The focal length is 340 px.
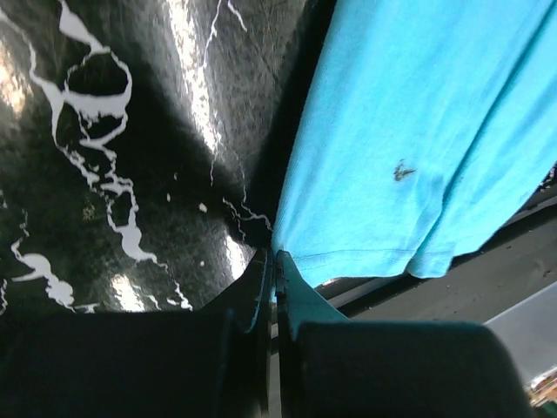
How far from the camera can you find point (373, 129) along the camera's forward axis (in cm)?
15.2

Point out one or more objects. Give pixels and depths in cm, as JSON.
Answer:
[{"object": "turquoise t-shirt", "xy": [419, 114], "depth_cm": 15.9}]

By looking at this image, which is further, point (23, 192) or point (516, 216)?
point (516, 216)

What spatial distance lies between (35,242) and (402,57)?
0.157 meters

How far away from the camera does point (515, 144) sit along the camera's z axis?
0.202 m

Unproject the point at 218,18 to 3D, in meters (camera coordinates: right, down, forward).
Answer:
(-0.020, -0.061, 0.107)

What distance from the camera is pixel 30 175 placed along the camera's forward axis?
10.7cm

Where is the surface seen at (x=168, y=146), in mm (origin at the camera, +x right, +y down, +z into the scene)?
(-40, -24, 122)

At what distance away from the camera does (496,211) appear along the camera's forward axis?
232mm

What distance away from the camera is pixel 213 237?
0.495 feet

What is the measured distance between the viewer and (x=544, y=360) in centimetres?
61.5

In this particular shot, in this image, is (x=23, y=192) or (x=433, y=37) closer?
(x=23, y=192)

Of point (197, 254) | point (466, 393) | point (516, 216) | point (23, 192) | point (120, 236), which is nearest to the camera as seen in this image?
point (466, 393)

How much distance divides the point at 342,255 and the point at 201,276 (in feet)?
0.251

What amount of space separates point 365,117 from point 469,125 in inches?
2.90

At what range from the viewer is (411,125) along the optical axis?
16.1cm

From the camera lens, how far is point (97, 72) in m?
0.101

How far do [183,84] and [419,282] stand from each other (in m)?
0.221
